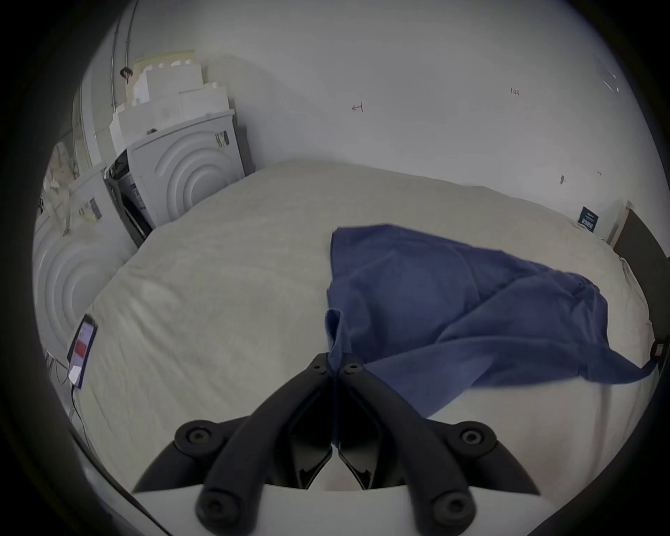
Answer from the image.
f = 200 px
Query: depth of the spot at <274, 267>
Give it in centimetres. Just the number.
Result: 31.3
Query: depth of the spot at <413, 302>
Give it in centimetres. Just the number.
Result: 24.2
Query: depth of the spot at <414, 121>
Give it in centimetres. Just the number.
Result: 59.5
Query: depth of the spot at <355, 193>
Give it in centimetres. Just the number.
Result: 52.0
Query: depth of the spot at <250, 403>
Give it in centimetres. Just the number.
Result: 16.7
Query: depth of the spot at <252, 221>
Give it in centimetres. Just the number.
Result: 42.6
